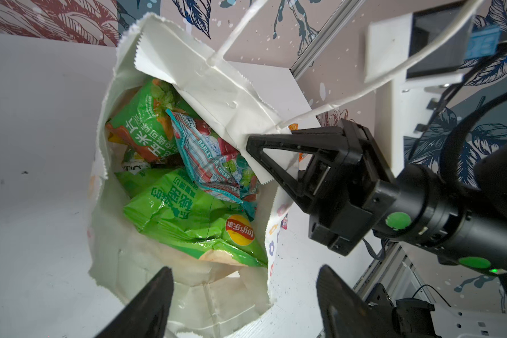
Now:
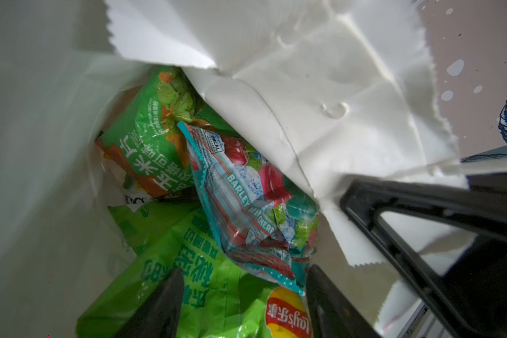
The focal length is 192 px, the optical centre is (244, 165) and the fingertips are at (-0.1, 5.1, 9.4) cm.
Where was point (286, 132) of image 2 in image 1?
[215, 117]
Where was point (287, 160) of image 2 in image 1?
[221, 130]
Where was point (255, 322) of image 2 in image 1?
[219, 228]
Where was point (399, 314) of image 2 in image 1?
[283, 203]
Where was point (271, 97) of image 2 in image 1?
[203, 101]
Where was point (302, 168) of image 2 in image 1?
[228, 133]
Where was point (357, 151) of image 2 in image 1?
[248, 123]
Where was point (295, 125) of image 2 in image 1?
[219, 113]
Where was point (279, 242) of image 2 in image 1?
[232, 183]
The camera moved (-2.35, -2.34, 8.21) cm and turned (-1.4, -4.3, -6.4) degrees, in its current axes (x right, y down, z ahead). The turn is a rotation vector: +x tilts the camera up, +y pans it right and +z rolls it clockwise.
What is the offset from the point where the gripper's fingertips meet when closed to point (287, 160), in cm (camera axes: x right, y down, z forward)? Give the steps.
Same point in image 1: (221, 130)
Lens distortion: small
Corrected for the turn = (221, 130) rotated by (1.4, 4.3, 6.4) degrees = (240, 124)
Disparity in x = 240 - 287 = -47 px
Pixels from centre = 240 - 244 = -4 px
Depth = (focal length * move right - pixels from centre * move ahead) / disparity = (192 * (-2.35) - (-4) * 8.21) / (-47) = (-451.2 - (-32.84)) / (-47) = -418.36 / (-47) = 8.9 cm
Right of the camera = (x - centre x) * depth / focal length = (287 - 244) * 8.9 / 192 = 2.0 cm
Down from the camera = (y - centre y) * depth / focal length = (160 - 165) * 8.9 / 192 = -0.2 cm
From the fingertips = (right, down, depth) - fingertips = (2.0, -0.2, 8.9) - (-0.1, 5.1, 9.4) = (2.1, -5.3, -0.5) cm
Between the fingers? no
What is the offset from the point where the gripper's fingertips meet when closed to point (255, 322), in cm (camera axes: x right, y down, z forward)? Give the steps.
Same point in image 1: (219, 228)
Lens distortion: small
Corrected for the turn = (219, 228) rotated by (1.4, 4.3, 6.4) degrees = (227, 220)
Disparity in y = 220 - 322 = -102 px
Pixels from centre = 220 - 165 = 55 px
Depth = (focal length * move down - pixels from centre * move ahead) / disparity = (192 * (-2.34) - 55 * 8.21) / (-102) = (-449.28 - 451.55) / (-102) = -900.83 / (-102) = 8.8 cm
Right of the camera: about 0.5 cm
Down from the camera: about 6.8 cm
From the fingertips = (right, down, depth) - fingertips = (0.5, 6.8, 8.8) - (-0.1, 5.1, 9.4) = (0.6, 1.7, -0.6) cm
Between the fingers? maybe
